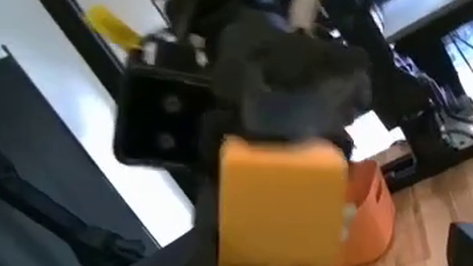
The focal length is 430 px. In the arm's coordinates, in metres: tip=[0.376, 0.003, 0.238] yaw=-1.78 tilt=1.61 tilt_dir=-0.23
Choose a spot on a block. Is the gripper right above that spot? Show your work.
Block: at (280, 204)
Going straight down, the gripper lands at: (340, 238)
Offset right in the picture: about -0.009 m
Offset up in the picture: about 0.004 m
Picture right, in the arm's axes = (cos(yaw), sin(yaw)) = (cos(-1.78), sin(-1.78)) = (-0.208, -0.978)
Picture up, in the arm's axes = (-sin(yaw), cos(yaw)) = (0.978, -0.208)
Move = offset right * picture right + offset up * picture up = -0.009 * (-0.208, -0.978) + 0.004 * (0.978, -0.208) = (0.006, 0.008) m
New position = tip + move = (0.376, 0.003) + (0.006, 0.008) = (0.382, 0.011) m
Distance to move = sqrt(0.006^2 + 0.008^2) = 0.010 m
Lined up (within 0.02 m)? 0.010 < 0.02, so yes
